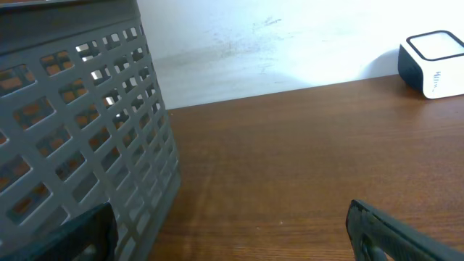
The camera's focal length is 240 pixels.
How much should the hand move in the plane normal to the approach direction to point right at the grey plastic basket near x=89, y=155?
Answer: It's 12.1 centimeters to the left and 3.4 centimeters down.
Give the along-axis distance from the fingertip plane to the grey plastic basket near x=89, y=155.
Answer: Approx. 9.8 centimeters.
